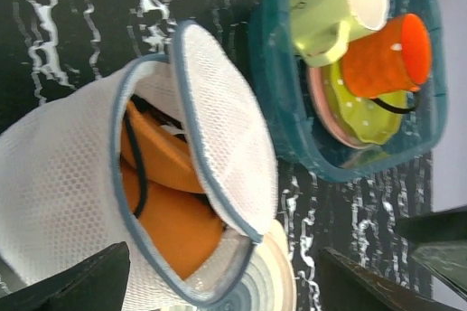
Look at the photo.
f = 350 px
> Check: the orange cup seen at (391, 60) lies to the left of the end effector?
No.
> Give the depth of the orange cup seen at (391, 60) relative to the camera. Measure in cm. A rough figure will do. Number only.
42
